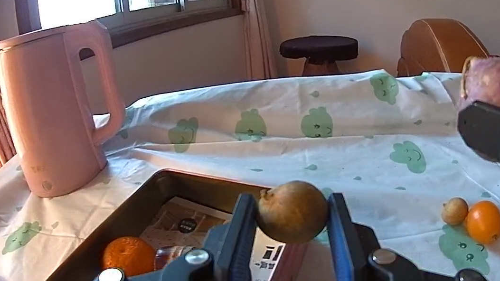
Depth comparison between the small brown fruit at [292, 214] and the pink kettle at [57, 139]: which is farther?
=> the pink kettle
How wide do my fingers need to spread to hold the small brown fruit at [292, 214]?
=> roughly 1.0 inches
How far apart, point to point, are the small brown fruit at [292, 214] and the pink kettle at [57, 139]?
=> roughly 13.5 inches
